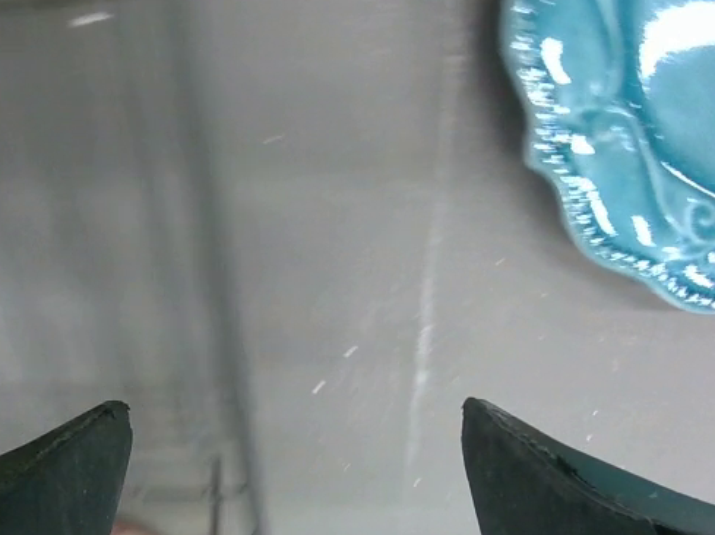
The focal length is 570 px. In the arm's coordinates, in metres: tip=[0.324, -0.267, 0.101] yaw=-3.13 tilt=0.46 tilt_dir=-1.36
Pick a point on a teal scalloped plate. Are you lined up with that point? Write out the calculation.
Teal scalloped plate: at (630, 78)
Spot straight below the gripper: (316, 303)
Offset right in the picture ≈ 0.097 m
Offset up in the picture ≈ 0.080 m
Picture right, in the arm's axes = (cos(yaw), sin(yaw)) = (cos(-3.13), sin(-3.13)) = (-1.000, -0.012)
Picture up, in the arm's axes = (-sin(yaw), cos(yaw)) = (0.012, -1.000)
Move = offset right · picture right + offset up · picture up = 0.097 · (-1.000, -0.012) + 0.080 · (0.012, -1.000) = (-0.096, -0.081) m
Target = tip + move = (0.324, -0.267) + (-0.096, -0.081) = (0.228, -0.348) m
Distance to move = √((-0.096)² + (-0.081)²) = 0.126 m
Lined up (within 0.02 m)? 0.126 ≥ 0.02, so no
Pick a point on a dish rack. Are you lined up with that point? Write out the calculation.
Dish rack: at (192, 478)
Spot straight below the gripper: (316, 303)
Offset right in the picture ≈ -0.058 m
Offset up in the picture ≈ -0.088 m
Picture right, in the arm's axes = (cos(yaw), sin(yaw)) = (cos(-3.13), sin(-3.13)) = (-1.000, -0.012)
Picture up, in the arm's axes = (-sin(yaw), cos(yaw)) = (0.012, -1.000)
Move = offset right · picture right + offset up · picture up = -0.058 · (-1.000, -0.012) + (-0.088) · (0.012, -1.000) = (0.057, 0.089) m
Target = tip + move = (0.324, -0.267) + (0.057, 0.089) = (0.381, -0.178) m
Distance to move = √(0.057² + 0.089²) = 0.106 m
Lined up (within 0.02 m)? 0.106 ≥ 0.02, so no
